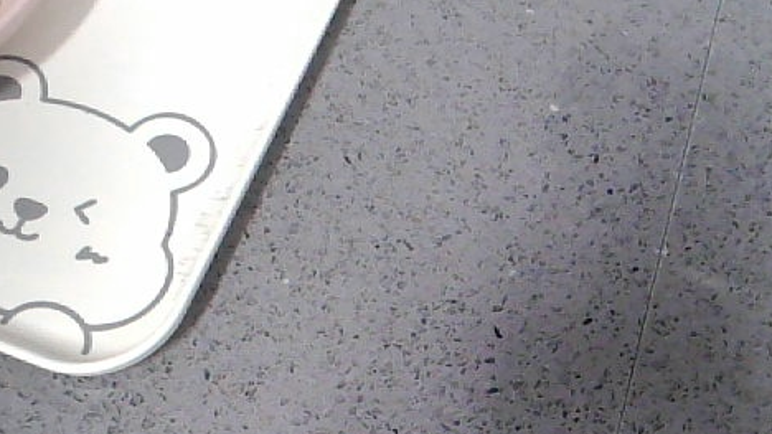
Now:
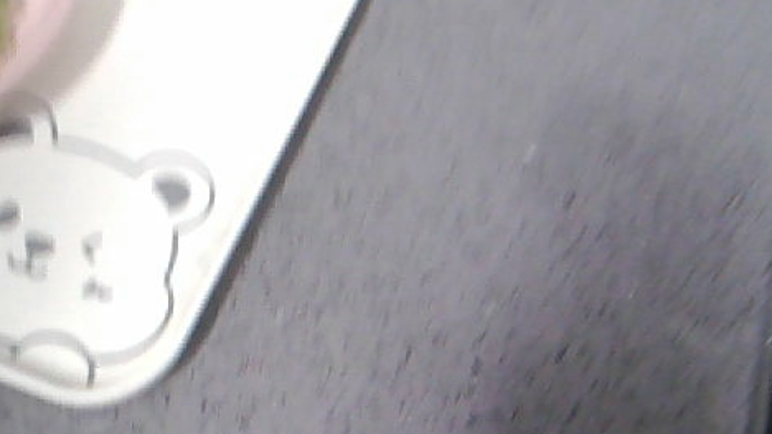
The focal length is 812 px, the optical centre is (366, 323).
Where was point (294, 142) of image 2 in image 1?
[301, 100]
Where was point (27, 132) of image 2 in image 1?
[15, 92]
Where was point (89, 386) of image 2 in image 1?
[86, 357]
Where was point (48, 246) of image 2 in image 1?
[39, 215]
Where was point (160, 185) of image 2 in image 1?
[158, 143]
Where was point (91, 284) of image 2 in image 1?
[86, 254]
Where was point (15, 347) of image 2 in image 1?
[6, 318]
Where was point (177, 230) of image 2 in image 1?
[175, 192]
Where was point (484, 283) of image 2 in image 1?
[504, 245]
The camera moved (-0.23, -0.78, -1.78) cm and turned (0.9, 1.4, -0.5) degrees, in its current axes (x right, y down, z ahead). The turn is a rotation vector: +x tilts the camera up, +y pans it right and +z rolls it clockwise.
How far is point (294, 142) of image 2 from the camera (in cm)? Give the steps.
Same point in image 1: (301, 100)
Lens distortion: small
Without the rotation = (301, 100) rotated by (-0.9, -1.4, 0.5) degrees = (283, 113)
Disparity in y = 113 - 142 = -29 px
Pixels from centre = 113 - 323 = -210 px
Depth = (focal length * move down - pixels from centre * move ahead) / disparity = (812 * (-0.78) - (-210) * (-1.78)) / (-29) = (-633.36 - 373.8) / (-29) = -1007.16 / (-29) = 34.7 cm
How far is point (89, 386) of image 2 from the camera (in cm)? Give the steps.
Same point in image 1: (86, 357)
Lens distortion: small
Without the rotation = (86, 357) rotated by (-0.9, -1.4, 0.5) degrees = (63, 368)
Disparity in x = 63 - 89 = -26 px
Pixels from centre = 63 - 366 = -303 px
Depth = (focal length * move right - pixels from centre * move ahead) / disparity = (812 * (-0.23) - (-303) * (-1.78)) / (-26) = (-186.76 - 539.34) / (-26) = -726.1 / (-26) = 27.9 cm
